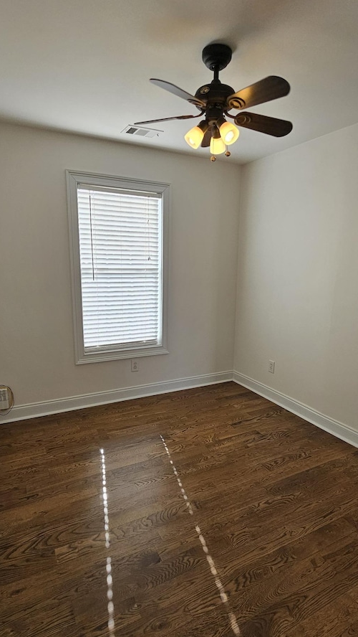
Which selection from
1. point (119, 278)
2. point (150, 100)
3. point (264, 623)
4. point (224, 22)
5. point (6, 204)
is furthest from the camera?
point (119, 278)

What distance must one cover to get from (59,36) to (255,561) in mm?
2815

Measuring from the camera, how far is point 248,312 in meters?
3.94

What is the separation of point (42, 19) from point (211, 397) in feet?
10.6

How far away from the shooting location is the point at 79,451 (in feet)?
8.52

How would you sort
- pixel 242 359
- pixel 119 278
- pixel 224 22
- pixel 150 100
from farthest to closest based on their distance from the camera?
pixel 242 359 > pixel 119 278 > pixel 150 100 > pixel 224 22

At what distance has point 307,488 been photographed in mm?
2186

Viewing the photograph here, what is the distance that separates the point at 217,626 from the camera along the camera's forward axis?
1.32m

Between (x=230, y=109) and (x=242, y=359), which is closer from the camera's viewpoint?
(x=230, y=109)

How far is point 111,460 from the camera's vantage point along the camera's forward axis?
8.17 ft

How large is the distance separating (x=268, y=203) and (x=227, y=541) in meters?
3.09

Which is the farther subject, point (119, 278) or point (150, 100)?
point (119, 278)

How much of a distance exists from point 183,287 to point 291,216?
1315mm

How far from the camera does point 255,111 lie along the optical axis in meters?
2.48

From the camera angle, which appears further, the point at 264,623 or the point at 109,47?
the point at 109,47

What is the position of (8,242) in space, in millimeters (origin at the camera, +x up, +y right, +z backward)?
(653, -1478, -2910)

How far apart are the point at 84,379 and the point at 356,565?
2654mm

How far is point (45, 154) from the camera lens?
2955mm

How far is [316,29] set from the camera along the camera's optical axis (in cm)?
161

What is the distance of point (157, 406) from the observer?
11.3ft

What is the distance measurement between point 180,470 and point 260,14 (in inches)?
104

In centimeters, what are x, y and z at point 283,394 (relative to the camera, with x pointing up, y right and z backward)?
(-82, 110, -345)

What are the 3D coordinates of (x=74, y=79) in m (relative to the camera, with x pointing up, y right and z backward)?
(1.45, -0.64, -2.09)
